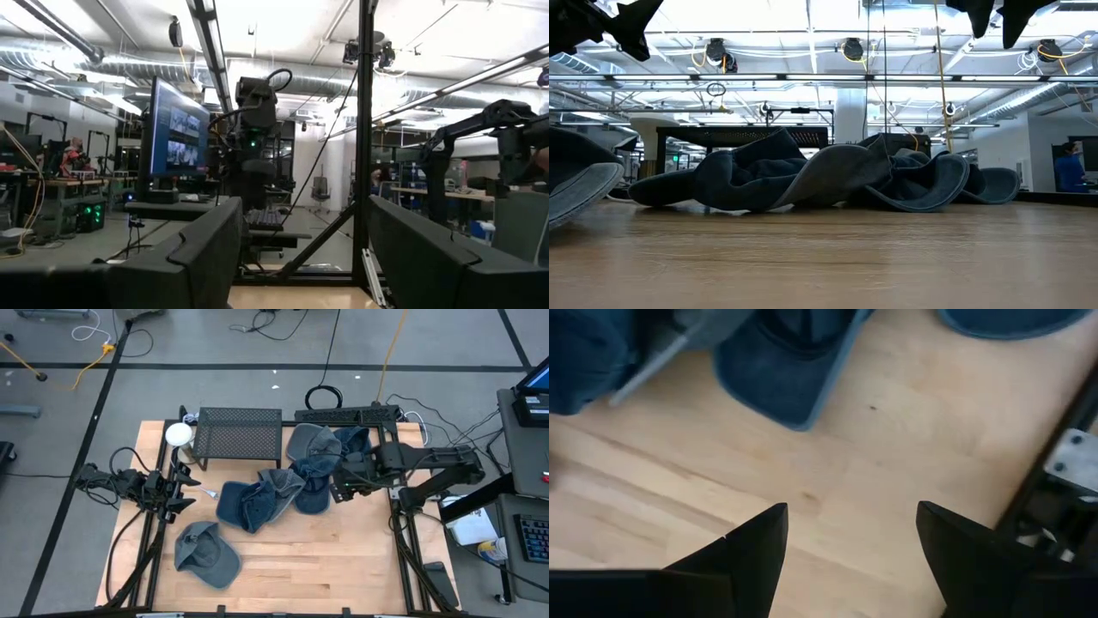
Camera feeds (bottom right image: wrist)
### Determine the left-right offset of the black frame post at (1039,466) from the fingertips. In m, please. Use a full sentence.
Lining my fingers up with the black frame post at (1039,466) takes a sideways move of 0.231 m right.

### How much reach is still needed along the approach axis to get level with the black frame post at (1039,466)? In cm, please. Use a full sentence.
Only counting the approach direction, the black frame post at (1039,466) is forward of the fingertip plane by 19.4 cm.

